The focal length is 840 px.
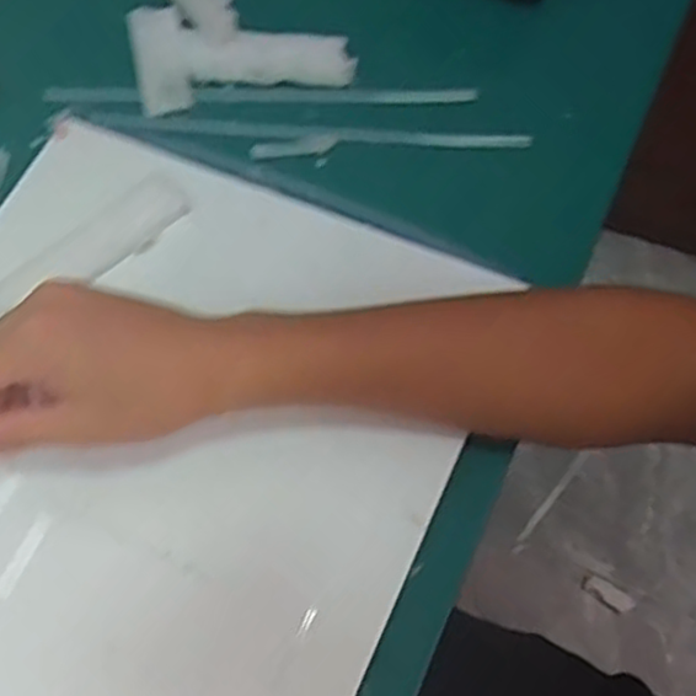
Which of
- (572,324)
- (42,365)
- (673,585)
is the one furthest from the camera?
(673,585)

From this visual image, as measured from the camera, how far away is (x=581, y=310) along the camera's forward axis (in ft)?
1.257

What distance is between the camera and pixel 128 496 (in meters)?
0.400

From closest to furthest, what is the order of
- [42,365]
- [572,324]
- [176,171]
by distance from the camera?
[42,365]
[572,324]
[176,171]

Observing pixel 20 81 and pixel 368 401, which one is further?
pixel 20 81

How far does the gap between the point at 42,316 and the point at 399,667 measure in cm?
22.3

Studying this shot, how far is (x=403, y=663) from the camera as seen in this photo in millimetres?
384

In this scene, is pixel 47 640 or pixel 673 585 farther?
pixel 673 585

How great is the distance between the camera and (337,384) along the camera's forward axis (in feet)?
1.303

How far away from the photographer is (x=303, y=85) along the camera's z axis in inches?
20.62

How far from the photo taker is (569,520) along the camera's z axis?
1159mm

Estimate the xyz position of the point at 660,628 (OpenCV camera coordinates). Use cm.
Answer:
(40.2, 36.3, 110.3)

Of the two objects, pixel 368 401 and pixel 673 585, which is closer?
pixel 368 401

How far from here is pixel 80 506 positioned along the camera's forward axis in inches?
15.68

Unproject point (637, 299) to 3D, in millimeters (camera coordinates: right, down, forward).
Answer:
(131, -22, 390)

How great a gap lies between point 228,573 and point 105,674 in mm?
70

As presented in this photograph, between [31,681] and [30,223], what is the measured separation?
25.5 cm

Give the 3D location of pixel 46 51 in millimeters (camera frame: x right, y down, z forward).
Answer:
(-196, -193, 538)

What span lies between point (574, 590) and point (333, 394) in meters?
0.837

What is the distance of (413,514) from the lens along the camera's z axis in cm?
40.6

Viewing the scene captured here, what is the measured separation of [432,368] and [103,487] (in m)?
0.169

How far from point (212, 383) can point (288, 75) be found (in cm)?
24.4

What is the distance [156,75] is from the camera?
0.519 m
